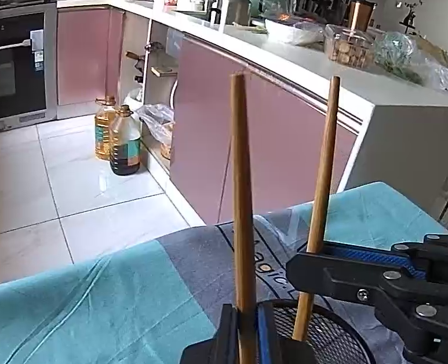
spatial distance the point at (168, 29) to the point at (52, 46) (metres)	0.92
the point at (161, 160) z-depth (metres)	1.63
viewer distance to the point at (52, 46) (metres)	1.87
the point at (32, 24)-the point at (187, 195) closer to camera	point at (187, 195)
